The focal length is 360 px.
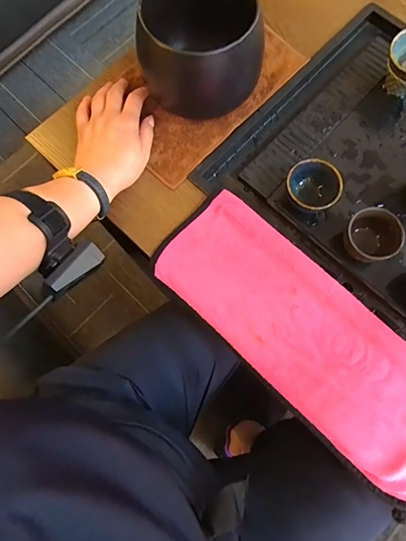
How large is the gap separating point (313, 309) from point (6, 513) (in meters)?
0.323

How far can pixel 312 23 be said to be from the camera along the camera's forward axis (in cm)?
51.2

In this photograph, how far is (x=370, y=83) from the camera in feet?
1.592

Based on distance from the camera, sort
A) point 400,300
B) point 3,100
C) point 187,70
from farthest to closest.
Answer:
point 3,100
point 400,300
point 187,70

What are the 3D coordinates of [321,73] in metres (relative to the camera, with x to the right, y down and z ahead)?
(0.172, -0.286, 0.504)

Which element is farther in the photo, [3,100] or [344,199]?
[3,100]

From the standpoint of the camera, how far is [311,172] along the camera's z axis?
1.420 ft

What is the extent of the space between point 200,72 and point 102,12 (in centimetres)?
109.4

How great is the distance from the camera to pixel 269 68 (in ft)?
1.590

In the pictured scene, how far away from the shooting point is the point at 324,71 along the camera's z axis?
504 millimetres

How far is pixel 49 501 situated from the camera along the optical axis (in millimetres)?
191

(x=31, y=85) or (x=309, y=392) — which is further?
(x=31, y=85)

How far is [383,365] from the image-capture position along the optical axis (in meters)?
0.389

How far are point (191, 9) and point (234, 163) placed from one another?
0.636 ft

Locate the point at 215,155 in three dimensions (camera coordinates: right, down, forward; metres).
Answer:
(0.017, -0.151, 0.461)

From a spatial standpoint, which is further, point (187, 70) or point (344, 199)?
point (344, 199)

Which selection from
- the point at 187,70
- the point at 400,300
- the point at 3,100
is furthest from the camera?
the point at 3,100

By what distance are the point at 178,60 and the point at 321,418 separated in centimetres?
40.9

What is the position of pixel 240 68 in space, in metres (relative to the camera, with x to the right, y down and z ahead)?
(0.041, -0.224, 0.386)

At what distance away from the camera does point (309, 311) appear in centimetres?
40.2

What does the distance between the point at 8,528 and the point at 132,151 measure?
36.8cm

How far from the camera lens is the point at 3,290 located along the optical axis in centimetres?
31.1

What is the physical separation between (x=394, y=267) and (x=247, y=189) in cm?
21.0
